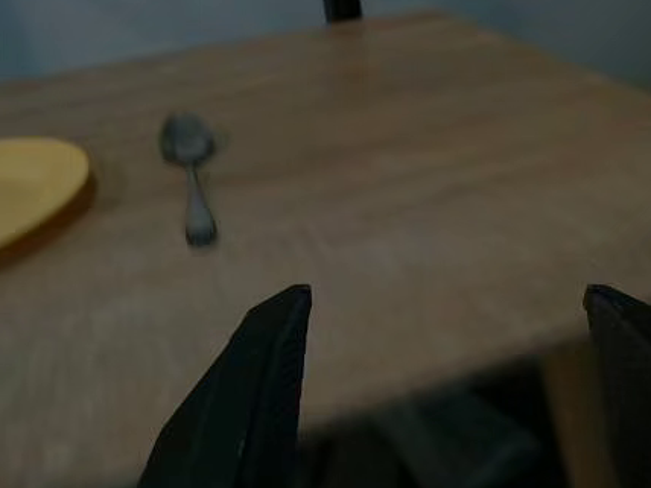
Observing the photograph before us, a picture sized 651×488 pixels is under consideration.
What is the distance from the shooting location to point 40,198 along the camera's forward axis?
42.1cm

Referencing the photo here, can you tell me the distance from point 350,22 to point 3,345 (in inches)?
27.21

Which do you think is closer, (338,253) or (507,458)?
(338,253)

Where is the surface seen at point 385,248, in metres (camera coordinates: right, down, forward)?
(0.031, 0.002, 0.311)

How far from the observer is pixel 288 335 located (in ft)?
0.302

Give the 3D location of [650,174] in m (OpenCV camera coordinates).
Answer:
(0.182, -0.039, 0.330)

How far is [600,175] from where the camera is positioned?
13.34 inches

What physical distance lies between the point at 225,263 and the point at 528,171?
0.185 meters

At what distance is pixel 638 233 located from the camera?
28.2 centimetres

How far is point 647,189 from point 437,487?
2.271 feet

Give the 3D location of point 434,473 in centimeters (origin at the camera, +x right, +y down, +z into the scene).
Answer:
(16.1, 33.7, 90.2)

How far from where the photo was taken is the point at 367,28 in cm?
81.2

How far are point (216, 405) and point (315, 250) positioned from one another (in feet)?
0.799

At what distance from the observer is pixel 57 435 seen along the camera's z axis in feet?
0.782

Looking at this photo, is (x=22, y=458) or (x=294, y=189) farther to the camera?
(x=294, y=189)

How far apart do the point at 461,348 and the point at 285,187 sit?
19.3cm

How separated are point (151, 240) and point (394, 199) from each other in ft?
0.467

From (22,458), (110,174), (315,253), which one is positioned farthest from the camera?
(110,174)

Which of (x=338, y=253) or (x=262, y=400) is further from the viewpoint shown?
(x=338, y=253)

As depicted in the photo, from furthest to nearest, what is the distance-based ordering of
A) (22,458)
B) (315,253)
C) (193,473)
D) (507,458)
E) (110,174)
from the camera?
(507,458) > (110,174) > (315,253) > (22,458) > (193,473)

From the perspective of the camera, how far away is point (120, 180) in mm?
455

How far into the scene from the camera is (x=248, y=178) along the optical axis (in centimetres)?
41.8

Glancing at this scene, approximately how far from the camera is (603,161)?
35.3 centimetres
